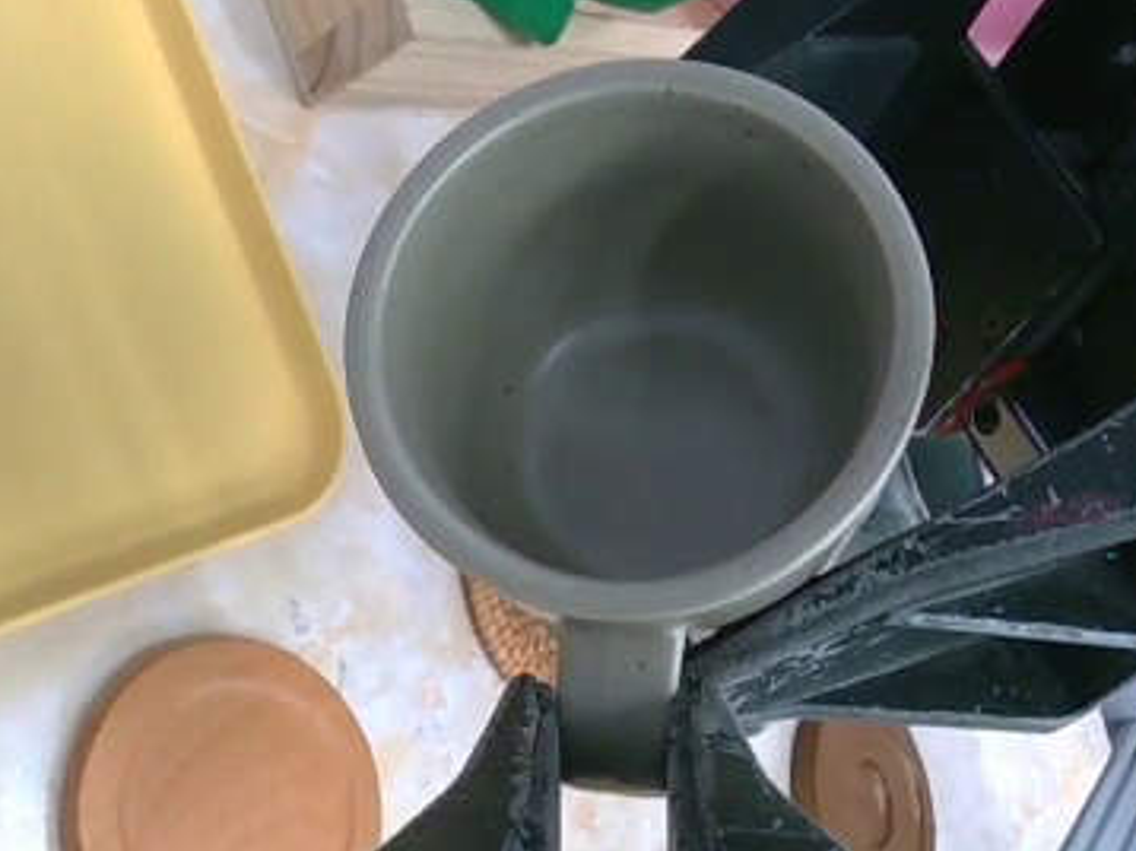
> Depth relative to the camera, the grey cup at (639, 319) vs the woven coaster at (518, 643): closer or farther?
closer
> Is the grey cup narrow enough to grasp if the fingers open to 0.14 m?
yes
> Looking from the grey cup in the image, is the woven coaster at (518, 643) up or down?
down
